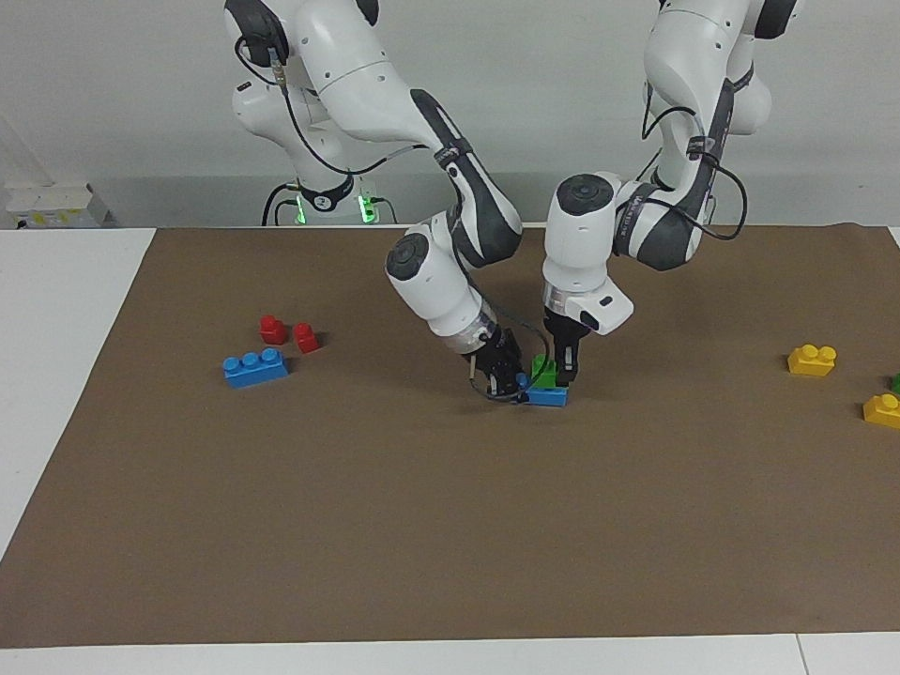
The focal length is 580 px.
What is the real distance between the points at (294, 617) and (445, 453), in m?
0.31
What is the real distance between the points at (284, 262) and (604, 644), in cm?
90.6
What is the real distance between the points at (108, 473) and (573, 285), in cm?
78.1
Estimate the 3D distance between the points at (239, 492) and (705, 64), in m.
0.90
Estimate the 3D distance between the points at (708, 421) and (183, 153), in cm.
172.3
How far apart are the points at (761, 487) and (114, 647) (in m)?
0.95
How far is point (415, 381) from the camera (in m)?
1.01
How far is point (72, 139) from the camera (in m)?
1.73
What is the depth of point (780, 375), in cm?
102.7
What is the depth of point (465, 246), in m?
0.81
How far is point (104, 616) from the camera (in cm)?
78.9
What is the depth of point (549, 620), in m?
0.79
